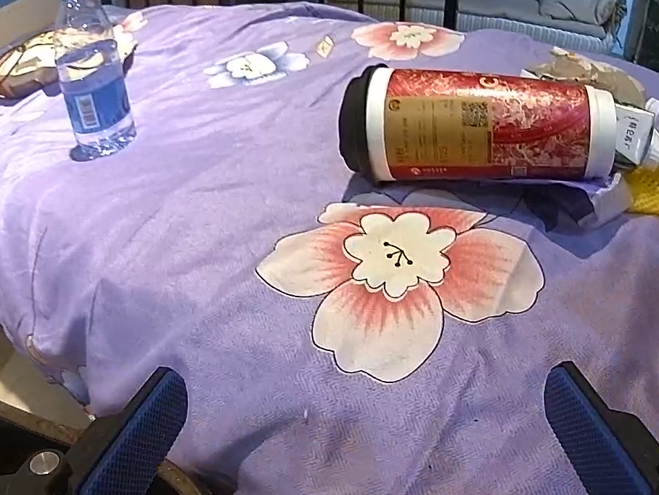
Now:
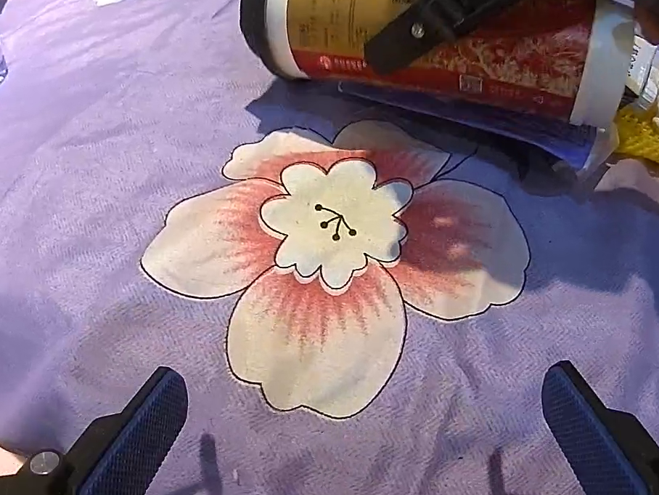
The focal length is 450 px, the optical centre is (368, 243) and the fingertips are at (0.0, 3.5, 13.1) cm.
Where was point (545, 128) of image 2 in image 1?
[569, 195]
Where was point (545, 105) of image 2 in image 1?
[566, 175]
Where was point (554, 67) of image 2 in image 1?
[571, 152]
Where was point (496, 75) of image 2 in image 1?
[535, 163]
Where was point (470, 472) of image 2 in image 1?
[482, 431]
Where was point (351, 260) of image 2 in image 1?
[407, 280]
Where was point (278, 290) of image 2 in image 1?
[352, 294]
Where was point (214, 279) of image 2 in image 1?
[307, 284]
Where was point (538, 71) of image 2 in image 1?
[562, 156]
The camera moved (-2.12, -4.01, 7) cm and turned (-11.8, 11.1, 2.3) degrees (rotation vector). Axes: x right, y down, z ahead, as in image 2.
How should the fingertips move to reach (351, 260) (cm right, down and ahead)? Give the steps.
Match in image 1: (407, 280)
Lens distortion: small
Without the rotation = (407, 280) rotated by (11.8, -11.1, -2.3) degrees = (319, 187)
Parallax in y = 187 - 260 = -73 px
Pixels from centre = 187 - 243 = -56 px
Depth = (focal length * move down - pixels from centre * move ahead) / parallax = (450 * (-4.01) - (-56) * 7) / (-73) = (-1804.5 - (-392)) / (-73) = -1412.5 / (-73) = 19.3 cm
Right of the camera = (x - centre x) * depth / focal length = (351 - 368) * 19.3 / 450 = -0.7 cm
Down from the camera = (y - centre y) * depth / focal length = (260 - 243) * 19.3 / 450 = 0.7 cm
From the fingertips = (right, down, depth) - fingertips = (-0.7, 0.7, 19.3) - (0.0, 3.5, 13.1) = (-0.7, -2.8, 6.2) cm
Is that point where the fingertips would close? no
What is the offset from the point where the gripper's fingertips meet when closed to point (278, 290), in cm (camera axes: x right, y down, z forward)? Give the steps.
Match in image 1: (352, 294)
Lens distortion: small
Without the rotation = (352, 294) rotated by (11.8, -11.1, -2.3) degrees = (263, 203)
Parallax in y = 203 - 290 = -87 px
Pixels from centre = 203 - 243 = -40 px
Depth = (focal length * move down - pixels from centre * move ahead) / parallax = (450 * (-4.01) - (-40) * 7) / (-87) = (-1804.5 - (-280)) / (-87) = -1524.5 / (-87) = 17.5 cm
Right of the camera = (x - centre x) * depth / focal length = (278 - 368) * 17.5 / 450 = -3.5 cm
Down from the camera = (y - centre y) * depth / focal length = (290 - 243) * 17.5 / 450 = 1.8 cm
From the fingertips = (right, down, depth) - fingertips = (-3.5, 1.8, 17.5) - (0.0, 3.5, 13.1) = (-3.5, -1.7, 4.4) cm
Is that point where the fingertips would close? no
